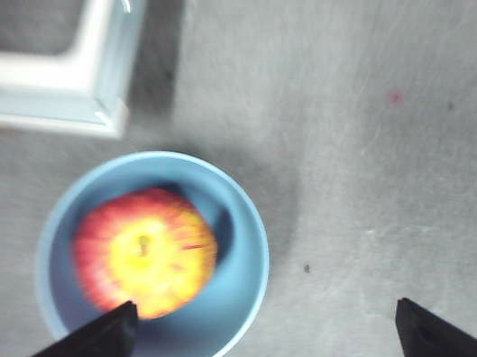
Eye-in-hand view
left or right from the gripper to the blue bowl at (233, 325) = Left.
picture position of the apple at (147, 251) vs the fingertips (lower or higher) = Higher.
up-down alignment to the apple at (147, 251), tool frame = Down by 21 millimeters.
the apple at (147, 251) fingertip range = 107 millimeters.
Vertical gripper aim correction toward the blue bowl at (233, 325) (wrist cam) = Down.
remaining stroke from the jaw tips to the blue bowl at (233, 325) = 73 millimeters.
